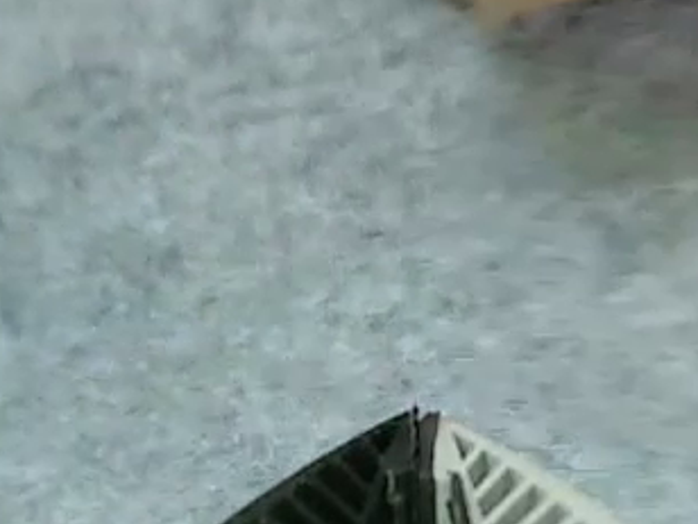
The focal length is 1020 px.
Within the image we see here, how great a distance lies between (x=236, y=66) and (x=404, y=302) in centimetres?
5.5

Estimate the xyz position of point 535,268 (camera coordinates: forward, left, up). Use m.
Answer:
(0.190, -0.035, -0.001)

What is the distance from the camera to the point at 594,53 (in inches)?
7.19

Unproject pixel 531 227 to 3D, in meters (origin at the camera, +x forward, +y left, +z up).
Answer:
(0.189, -0.034, 0.006)

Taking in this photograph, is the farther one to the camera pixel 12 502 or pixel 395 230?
pixel 12 502

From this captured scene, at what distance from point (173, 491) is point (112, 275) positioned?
0.148 ft

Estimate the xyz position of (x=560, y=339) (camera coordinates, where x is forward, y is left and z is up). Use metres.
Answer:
(0.190, -0.040, -0.015)

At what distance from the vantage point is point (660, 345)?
186 mm

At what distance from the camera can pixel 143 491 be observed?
21.3 centimetres

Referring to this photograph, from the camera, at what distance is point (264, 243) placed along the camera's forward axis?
0.201 m

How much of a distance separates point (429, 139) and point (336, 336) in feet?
0.139

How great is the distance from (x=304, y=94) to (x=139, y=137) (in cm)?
3.4

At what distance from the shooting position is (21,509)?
0.220m

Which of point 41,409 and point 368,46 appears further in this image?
point 41,409

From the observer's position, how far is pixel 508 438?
195 millimetres

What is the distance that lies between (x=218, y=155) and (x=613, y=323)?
0.268 feet

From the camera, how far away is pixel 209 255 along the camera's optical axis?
0.204 meters

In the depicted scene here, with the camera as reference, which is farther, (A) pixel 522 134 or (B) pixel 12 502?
(B) pixel 12 502

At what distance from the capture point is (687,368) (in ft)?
0.609

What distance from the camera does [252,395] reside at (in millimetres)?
206

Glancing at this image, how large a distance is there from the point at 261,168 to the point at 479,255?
4.5 centimetres
